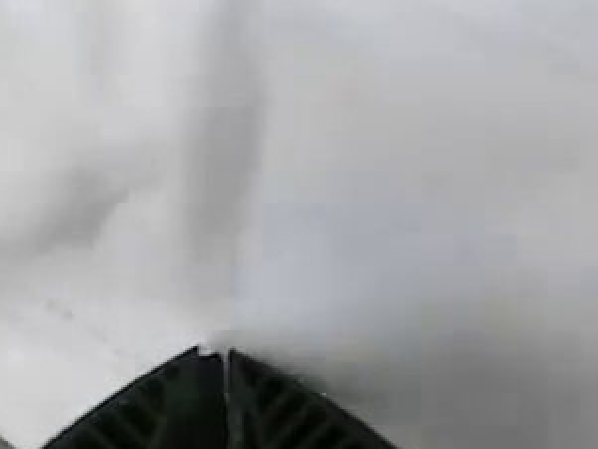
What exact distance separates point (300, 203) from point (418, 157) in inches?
0.61

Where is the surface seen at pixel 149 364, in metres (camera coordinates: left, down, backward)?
(0.021, 0.020, -0.128)

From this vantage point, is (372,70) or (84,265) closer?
(372,70)

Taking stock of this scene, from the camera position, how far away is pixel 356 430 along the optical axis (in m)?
0.107

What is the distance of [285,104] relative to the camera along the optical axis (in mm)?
100

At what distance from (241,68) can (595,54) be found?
0.037m

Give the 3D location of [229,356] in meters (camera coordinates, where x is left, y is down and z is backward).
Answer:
(0.010, 0.018, -0.123)

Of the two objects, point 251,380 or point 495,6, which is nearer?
point 495,6

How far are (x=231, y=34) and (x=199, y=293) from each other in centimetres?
3.7

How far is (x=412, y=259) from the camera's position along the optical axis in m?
0.109

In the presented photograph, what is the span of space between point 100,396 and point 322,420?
41mm

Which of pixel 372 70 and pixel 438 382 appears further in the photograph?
pixel 438 382

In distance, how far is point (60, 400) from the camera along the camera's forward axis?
5.39 inches

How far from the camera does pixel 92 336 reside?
127mm

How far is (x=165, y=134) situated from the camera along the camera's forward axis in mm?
105

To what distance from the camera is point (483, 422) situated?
0.401ft

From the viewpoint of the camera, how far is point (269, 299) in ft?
0.384

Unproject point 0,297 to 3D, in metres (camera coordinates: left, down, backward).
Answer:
(0.042, 0.010, -0.126)

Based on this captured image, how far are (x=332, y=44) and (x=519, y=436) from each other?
0.061m

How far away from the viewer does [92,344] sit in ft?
0.421

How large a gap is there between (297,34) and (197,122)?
16 mm
